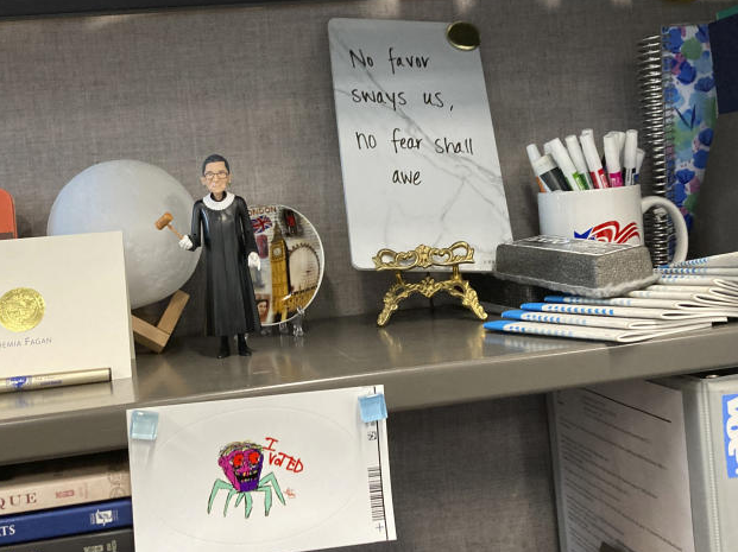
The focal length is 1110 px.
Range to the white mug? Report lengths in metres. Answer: 0.826
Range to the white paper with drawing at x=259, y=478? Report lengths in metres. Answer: 0.667
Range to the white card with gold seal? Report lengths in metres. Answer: 0.715
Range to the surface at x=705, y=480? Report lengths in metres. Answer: 0.711
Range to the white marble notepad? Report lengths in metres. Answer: 0.897
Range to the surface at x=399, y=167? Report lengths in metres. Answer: 0.887
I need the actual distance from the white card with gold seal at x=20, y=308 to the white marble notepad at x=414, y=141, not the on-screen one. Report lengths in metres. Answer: 0.347
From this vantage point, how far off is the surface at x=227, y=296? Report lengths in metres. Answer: 0.739
